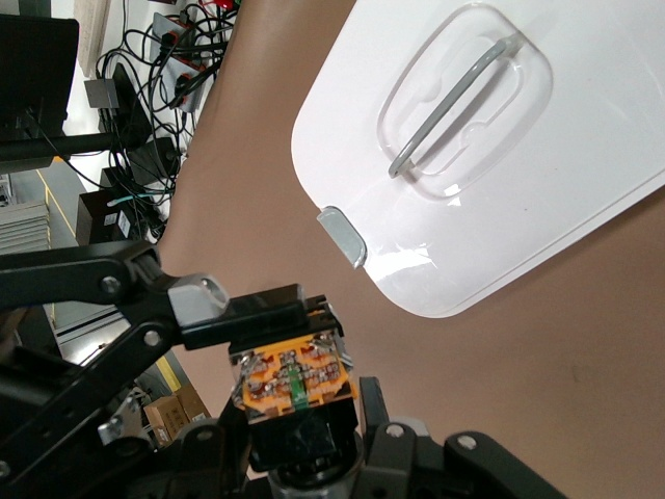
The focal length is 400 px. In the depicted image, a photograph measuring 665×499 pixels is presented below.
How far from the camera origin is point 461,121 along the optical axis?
0.926 ft

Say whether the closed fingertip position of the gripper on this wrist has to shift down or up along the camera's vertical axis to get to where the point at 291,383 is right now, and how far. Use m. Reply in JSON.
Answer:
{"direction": "up", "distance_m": 0.019}

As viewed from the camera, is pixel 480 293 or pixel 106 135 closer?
pixel 480 293

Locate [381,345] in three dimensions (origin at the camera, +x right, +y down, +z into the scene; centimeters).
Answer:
(7.3, 14.7, 62.5)

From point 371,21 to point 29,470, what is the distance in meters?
0.321

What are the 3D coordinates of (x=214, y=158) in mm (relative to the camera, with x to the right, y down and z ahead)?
(-233, -179, 777)

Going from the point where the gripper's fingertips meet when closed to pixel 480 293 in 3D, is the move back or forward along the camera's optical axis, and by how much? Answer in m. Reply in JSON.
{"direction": "forward", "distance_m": 0.156}

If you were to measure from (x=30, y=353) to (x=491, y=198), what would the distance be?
273 mm

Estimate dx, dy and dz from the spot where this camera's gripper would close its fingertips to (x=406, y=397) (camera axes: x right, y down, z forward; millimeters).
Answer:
(122, 168, 459)

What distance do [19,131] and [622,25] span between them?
108.0 centimetres

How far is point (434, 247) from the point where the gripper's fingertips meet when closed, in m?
0.200

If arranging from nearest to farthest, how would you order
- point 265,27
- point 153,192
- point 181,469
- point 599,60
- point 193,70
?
point 181,469 < point 599,60 < point 265,27 < point 193,70 < point 153,192

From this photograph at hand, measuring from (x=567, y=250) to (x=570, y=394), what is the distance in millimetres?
170

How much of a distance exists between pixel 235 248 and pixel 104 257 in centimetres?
71.3

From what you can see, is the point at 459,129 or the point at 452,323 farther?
the point at 452,323

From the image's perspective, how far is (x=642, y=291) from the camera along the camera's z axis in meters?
0.371

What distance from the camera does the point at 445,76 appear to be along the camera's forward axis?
27.9 centimetres

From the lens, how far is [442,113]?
0.814ft

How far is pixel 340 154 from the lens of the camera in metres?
0.360

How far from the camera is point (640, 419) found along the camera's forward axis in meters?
0.405

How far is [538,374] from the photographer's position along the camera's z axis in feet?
1.524

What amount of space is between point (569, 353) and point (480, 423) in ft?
0.571

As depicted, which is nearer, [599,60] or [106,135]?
[599,60]

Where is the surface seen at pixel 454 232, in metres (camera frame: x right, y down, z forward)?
(0.093, -0.015, 0.314)

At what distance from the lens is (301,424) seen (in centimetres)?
12.2

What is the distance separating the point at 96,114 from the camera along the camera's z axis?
3.524 ft

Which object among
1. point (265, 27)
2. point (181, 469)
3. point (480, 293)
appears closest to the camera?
point (181, 469)
